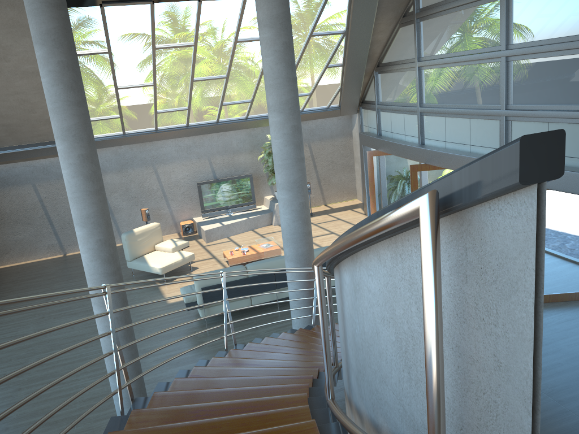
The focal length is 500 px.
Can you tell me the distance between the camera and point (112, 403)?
653cm

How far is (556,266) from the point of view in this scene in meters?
7.78

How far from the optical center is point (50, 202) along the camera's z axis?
13003 mm

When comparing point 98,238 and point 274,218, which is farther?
point 274,218

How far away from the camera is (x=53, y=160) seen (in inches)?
505

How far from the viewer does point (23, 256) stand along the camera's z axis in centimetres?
1307

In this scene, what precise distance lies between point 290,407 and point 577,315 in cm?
664

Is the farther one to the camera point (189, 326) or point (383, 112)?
point (383, 112)

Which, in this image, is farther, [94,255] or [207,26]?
[207,26]

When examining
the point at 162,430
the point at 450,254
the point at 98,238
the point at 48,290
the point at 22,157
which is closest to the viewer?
the point at 450,254

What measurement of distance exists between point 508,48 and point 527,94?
77 cm

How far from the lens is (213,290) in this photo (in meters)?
4.45

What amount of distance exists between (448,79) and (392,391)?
8335 mm

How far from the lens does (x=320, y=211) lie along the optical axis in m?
14.9

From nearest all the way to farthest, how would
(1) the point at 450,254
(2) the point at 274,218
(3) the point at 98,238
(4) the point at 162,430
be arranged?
(1) the point at 450,254 → (4) the point at 162,430 → (3) the point at 98,238 → (2) the point at 274,218

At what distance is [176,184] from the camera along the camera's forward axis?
1395 centimetres

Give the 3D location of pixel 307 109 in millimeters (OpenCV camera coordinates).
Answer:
(492, -2881, 13412)

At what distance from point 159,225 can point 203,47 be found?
4168 millimetres

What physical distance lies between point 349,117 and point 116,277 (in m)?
11.0

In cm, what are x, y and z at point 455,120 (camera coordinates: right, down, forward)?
(299, -174, 903)

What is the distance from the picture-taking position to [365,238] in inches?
55.1

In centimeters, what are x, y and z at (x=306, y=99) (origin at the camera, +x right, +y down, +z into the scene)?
(44, -301, 1279)

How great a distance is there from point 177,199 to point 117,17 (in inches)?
258
